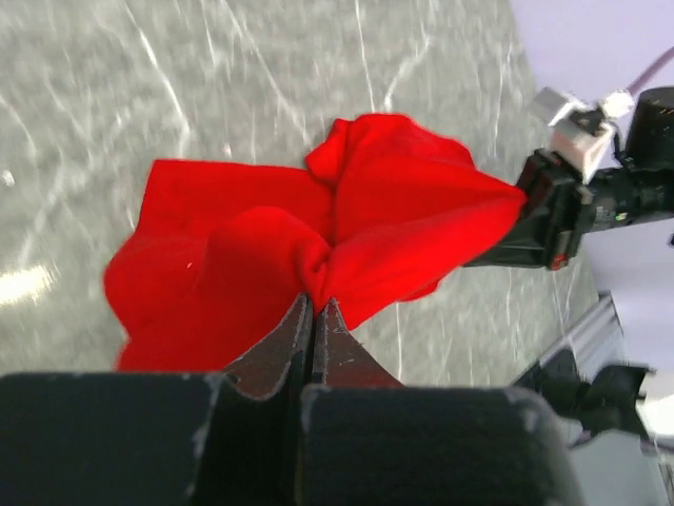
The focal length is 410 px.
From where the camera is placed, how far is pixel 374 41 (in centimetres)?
52.9

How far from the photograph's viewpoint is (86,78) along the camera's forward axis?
1.130ft

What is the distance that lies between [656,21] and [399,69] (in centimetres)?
40.2

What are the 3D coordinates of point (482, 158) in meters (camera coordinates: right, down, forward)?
(0.223, -0.147, 0.623)

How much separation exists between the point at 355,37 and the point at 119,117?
0.305 meters

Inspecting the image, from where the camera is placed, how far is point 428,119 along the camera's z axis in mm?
566

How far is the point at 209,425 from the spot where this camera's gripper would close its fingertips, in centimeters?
11.3

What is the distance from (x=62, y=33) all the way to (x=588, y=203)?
0.463 metres

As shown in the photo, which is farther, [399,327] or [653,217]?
[399,327]

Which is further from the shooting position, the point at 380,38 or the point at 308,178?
the point at 380,38

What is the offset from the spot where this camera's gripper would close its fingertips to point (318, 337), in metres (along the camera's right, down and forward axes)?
(0.002, 0.004, -0.043)

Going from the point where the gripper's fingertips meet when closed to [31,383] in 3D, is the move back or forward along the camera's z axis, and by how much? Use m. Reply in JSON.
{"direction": "back", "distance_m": 0.116}

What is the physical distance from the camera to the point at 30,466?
3.0 cm

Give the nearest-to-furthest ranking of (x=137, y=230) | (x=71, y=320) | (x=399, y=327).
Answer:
(x=71, y=320)
(x=137, y=230)
(x=399, y=327)

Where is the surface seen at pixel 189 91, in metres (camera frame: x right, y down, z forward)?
(-0.140, -0.157, 0.391)

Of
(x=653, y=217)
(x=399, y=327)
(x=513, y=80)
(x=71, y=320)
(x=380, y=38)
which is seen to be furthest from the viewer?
(x=513, y=80)

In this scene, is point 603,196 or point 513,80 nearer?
point 603,196

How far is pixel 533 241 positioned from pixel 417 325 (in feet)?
0.595

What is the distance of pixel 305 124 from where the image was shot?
18.03 inches

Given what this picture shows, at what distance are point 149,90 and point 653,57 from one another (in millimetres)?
710

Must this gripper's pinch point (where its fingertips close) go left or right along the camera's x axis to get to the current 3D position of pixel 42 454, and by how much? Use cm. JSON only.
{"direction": "left", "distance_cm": 1.6}

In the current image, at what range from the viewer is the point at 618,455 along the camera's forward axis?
2.427 feet

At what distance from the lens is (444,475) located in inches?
1.14

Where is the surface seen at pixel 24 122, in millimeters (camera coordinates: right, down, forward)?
(-242, -103, 317)

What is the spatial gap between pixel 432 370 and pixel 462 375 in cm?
5.8

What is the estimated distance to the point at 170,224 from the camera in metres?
0.352

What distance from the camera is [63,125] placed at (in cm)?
33.1
